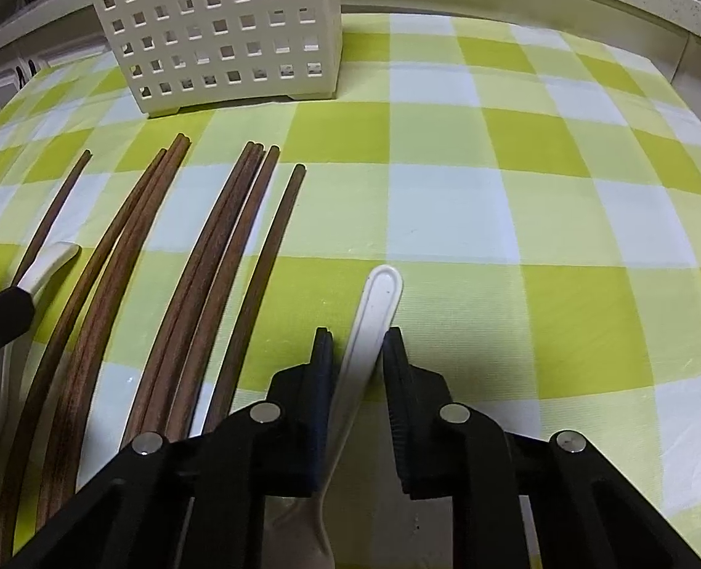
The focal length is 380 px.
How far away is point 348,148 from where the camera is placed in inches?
7.47

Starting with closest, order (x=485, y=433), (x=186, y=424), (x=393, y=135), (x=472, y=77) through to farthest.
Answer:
(x=485, y=433) → (x=186, y=424) → (x=393, y=135) → (x=472, y=77)

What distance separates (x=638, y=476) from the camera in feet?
0.323

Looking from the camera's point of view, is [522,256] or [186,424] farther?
[522,256]

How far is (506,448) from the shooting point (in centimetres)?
6.9

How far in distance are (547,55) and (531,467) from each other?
315 millimetres

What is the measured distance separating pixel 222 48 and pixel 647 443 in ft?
0.944

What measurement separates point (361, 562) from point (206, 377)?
8.6 centimetres

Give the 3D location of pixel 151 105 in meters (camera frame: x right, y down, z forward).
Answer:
(-0.138, -0.120, 0.214)

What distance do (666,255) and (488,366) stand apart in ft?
0.393

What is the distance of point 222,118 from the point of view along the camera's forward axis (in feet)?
0.705

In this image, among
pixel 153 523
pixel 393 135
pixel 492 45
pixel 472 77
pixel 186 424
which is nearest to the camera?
pixel 153 523

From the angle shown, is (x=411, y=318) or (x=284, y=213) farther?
(x=284, y=213)

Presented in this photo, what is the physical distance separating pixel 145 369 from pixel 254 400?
4.8 centimetres

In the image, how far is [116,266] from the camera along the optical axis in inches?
6.13

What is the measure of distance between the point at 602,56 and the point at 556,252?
267mm

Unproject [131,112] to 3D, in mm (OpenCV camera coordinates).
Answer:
(-170, -128, 235)

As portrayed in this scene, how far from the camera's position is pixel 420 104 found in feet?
0.683

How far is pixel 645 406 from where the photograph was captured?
11.2 cm

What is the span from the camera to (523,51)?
24.7 centimetres

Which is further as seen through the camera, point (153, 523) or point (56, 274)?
point (56, 274)

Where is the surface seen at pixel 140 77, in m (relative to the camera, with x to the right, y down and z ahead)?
(-0.139, -0.132, 0.194)

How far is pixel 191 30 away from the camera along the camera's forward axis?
0.554 feet
